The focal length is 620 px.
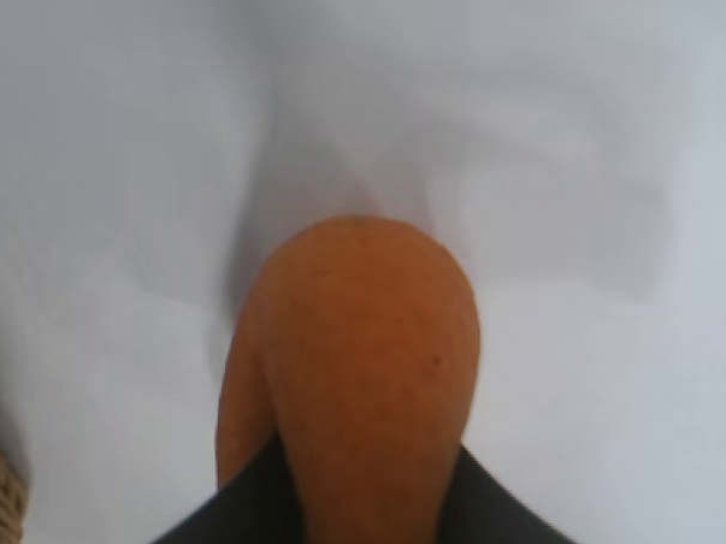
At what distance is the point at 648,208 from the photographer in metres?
0.126

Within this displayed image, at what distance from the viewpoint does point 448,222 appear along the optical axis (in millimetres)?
134

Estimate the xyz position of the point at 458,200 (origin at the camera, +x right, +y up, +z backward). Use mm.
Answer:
(20, 15, -132)

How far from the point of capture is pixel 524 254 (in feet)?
0.443

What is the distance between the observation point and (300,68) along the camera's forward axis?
0.408 feet

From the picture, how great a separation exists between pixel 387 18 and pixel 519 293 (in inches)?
2.56

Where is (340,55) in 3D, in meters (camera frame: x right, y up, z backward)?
(-0.005, 0.043, -0.122)

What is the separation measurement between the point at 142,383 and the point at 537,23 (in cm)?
13.3

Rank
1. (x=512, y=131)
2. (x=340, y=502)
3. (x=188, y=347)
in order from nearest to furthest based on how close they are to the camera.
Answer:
(x=340, y=502) < (x=512, y=131) < (x=188, y=347)

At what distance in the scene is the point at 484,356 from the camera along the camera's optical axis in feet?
0.486

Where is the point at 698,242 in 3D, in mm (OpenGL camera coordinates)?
(69, 6, -128)

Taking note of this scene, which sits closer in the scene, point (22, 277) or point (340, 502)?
point (340, 502)

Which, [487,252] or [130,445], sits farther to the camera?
[130,445]

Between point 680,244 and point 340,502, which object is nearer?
point 340,502

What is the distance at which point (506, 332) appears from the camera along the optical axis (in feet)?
0.474

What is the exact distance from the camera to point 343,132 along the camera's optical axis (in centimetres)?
12.9

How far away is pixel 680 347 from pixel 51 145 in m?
0.150

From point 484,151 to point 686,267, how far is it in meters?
0.049

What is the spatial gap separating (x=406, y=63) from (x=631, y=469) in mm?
114

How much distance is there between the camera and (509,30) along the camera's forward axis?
115 millimetres

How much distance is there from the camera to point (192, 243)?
5.81 inches

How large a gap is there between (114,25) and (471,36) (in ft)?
0.237

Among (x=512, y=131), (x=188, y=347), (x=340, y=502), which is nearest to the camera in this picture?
(x=340, y=502)
